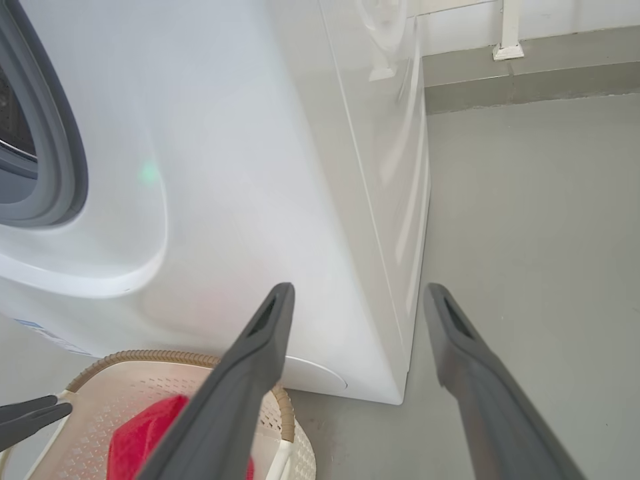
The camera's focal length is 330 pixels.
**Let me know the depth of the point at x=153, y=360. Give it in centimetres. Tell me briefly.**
The depth of the point at x=153, y=360 is 38.5 centimetres.

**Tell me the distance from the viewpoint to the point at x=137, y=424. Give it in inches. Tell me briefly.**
The point at x=137, y=424 has a depth from the camera of 15.0 inches.

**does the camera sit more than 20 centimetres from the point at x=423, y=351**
yes

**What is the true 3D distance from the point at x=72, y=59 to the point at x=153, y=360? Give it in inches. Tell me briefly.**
Straight-line distance, the point at x=72, y=59 to the point at x=153, y=360: 12.7 inches.

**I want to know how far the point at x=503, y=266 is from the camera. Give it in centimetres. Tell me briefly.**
The point at x=503, y=266 has a depth from the camera of 48.0 centimetres.

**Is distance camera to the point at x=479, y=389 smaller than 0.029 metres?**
no

